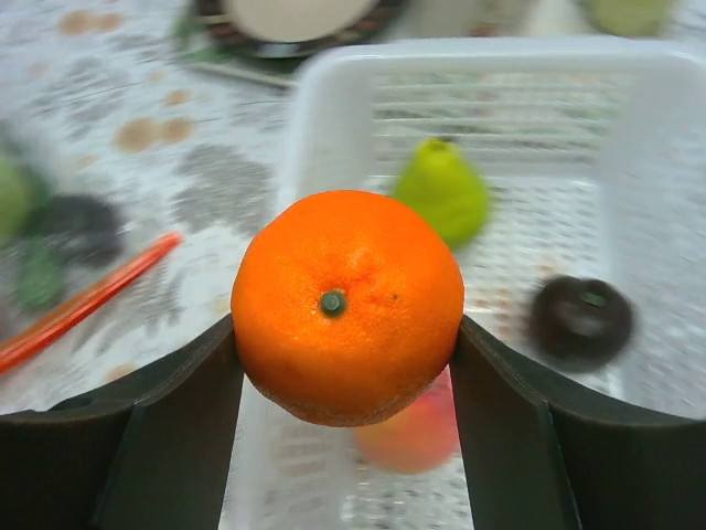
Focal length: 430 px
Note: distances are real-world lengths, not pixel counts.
The point at (329, 367) and the point at (202, 75) are 40.8 centimetres apart.
Between the point at (664, 235) and the point at (277, 298), the one more in the foreground is the point at (277, 298).
The straight-line distance between the point at (159, 299) and the point at (484, 495) is 31.6 centimetres.
In this image, the depth of the point at (329, 367) is roughly 11.1 centimetres.
The distance between the lens and the point at (121, 330) is 34.8 centimetres.
Of the point at (159, 299) and the point at (202, 75), the one in front from the camera's view is the point at (159, 299).
The distance from the camera to the point at (484, 495) is 10.3 centimetres.
